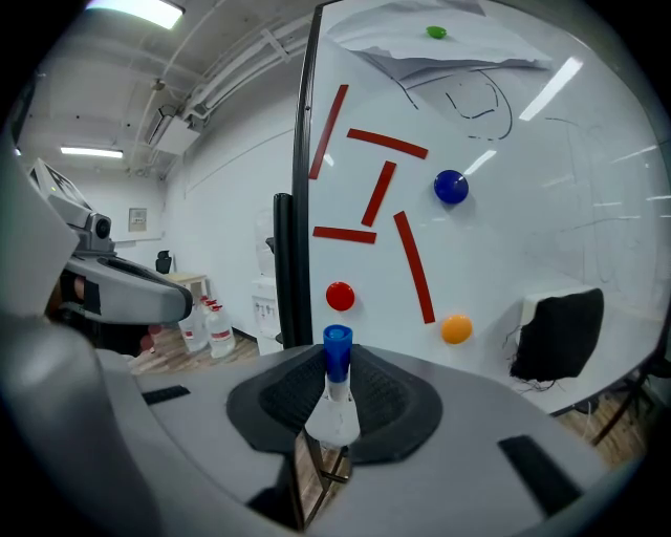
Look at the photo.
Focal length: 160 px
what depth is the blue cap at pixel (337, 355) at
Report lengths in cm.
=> Approximately 10.0 cm
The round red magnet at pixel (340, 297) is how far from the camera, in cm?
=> Approximately 15.3 cm
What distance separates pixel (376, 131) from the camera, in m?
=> Approximately 0.125 m
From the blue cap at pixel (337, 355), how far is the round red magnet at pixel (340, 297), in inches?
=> Approximately 2.4 in
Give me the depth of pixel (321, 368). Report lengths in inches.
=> Approximately 3.9 in
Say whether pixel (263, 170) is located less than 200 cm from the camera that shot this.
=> Yes
